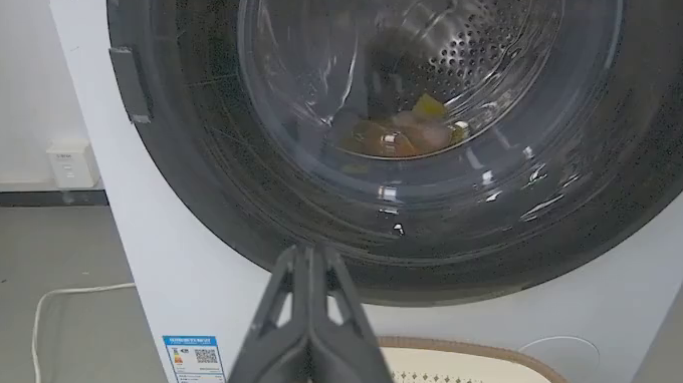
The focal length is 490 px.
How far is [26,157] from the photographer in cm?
111.3

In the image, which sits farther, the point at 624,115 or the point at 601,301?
the point at 601,301

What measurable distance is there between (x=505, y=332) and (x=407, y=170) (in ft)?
0.784

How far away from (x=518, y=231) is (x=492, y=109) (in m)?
0.117

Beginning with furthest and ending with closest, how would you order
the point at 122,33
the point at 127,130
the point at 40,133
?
1. the point at 40,133
2. the point at 127,130
3. the point at 122,33

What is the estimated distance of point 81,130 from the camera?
1.071m

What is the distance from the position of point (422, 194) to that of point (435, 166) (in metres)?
0.030

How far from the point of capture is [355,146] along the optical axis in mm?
497

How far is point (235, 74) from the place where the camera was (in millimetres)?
443

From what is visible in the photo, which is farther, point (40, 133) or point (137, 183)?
point (40, 133)

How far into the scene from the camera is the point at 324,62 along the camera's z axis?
459 mm

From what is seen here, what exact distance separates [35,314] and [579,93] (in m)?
0.918

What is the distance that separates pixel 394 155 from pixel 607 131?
18.8 cm

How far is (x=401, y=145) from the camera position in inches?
19.61

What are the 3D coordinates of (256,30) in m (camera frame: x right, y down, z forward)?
(-0.074, -0.138, 0.431)

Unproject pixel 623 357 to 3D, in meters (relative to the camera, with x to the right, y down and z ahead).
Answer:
(0.348, 0.206, 0.602)

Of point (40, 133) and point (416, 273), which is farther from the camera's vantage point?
point (40, 133)

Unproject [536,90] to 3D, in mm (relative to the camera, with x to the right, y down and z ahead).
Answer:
(178, -92, 465)

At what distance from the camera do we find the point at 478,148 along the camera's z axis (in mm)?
493

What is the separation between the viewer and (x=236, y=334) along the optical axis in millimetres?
591

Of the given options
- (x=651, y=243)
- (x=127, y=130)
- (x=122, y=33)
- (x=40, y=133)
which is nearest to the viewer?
(x=122, y=33)

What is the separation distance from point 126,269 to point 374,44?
73.7cm

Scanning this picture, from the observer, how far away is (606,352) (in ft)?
1.963
